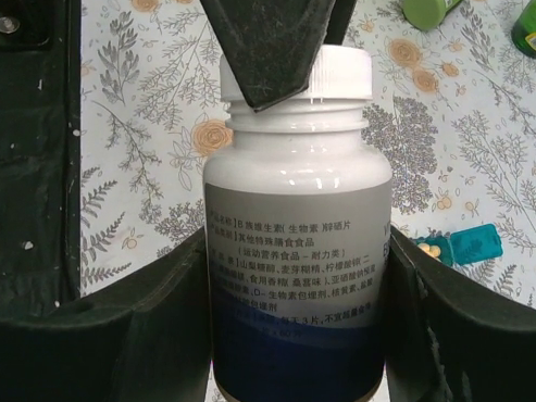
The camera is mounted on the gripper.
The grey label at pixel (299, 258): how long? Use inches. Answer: 1.7 inches.
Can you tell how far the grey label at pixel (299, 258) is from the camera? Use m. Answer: 0.095 meters.
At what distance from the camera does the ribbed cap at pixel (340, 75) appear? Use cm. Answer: 9.7 centimeters.
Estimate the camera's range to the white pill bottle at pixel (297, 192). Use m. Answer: 0.093 meters.
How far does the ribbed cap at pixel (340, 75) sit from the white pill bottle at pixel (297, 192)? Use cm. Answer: 2.8 centimeters.
